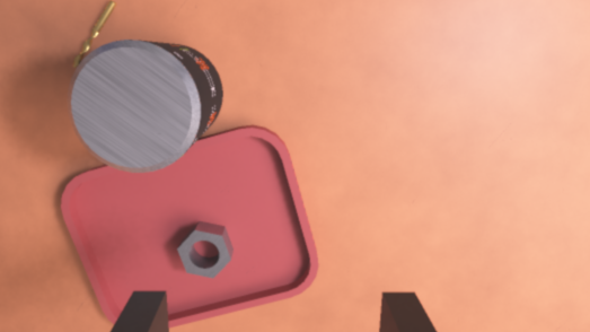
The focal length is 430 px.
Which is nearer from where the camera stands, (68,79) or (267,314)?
(68,79)

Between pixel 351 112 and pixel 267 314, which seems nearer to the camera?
pixel 351 112

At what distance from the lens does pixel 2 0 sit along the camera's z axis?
31.8cm

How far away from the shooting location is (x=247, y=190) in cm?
35.9

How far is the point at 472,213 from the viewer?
37.5cm

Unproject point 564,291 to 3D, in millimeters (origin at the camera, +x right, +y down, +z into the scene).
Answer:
(238, 111, 397)

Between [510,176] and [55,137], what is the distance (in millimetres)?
375

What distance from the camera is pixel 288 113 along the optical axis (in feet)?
1.141

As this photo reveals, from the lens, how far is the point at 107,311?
37.0cm

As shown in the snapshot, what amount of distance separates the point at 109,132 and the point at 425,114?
23.8cm

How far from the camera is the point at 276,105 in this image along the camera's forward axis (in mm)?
346

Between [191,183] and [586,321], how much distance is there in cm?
37.2

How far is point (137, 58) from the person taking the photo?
0.227 m

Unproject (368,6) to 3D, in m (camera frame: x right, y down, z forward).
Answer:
(0.055, -0.121, 0.330)

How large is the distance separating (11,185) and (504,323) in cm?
44.6

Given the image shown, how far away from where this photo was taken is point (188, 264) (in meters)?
0.352
